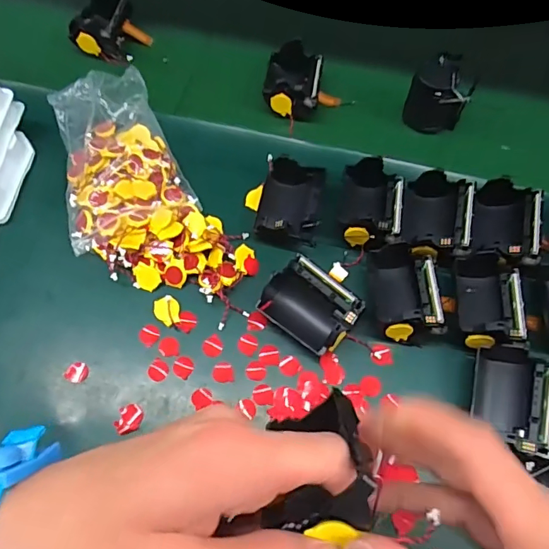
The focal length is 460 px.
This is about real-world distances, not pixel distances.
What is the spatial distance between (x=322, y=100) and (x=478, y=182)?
0.591ft

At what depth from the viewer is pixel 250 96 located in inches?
19.15

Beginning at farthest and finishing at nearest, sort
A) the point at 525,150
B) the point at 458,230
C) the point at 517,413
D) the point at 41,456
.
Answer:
the point at 525,150
the point at 458,230
the point at 517,413
the point at 41,456

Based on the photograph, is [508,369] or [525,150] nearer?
[508,369]

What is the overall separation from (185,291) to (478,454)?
0.268m

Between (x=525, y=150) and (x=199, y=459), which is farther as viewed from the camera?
(x=525, y=150)

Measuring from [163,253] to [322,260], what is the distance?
13.4 centimetres

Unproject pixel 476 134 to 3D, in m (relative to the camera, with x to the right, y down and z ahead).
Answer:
(0.208, -0.145, 0.478)

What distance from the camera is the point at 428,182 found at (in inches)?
16.08

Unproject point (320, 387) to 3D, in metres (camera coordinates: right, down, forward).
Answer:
(0.035, 0.087, 0.354)

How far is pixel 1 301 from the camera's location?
389mm

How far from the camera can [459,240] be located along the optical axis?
378 mm

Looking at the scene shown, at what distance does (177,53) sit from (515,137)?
368 mm

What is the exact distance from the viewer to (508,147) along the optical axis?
45.9 centimetres

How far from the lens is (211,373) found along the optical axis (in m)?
0.362

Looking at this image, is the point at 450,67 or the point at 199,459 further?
the point at 450,67

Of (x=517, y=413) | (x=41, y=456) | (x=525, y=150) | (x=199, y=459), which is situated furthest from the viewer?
(x=525, y=150)

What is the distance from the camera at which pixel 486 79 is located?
528 millimetres

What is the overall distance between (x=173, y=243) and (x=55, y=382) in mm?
142

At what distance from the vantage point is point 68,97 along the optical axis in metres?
0.425

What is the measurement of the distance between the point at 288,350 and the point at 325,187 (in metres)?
0.144

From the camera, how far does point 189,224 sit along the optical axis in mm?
395

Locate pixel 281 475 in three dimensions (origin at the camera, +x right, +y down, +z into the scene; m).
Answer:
(0.002, 0.069, 0.159)
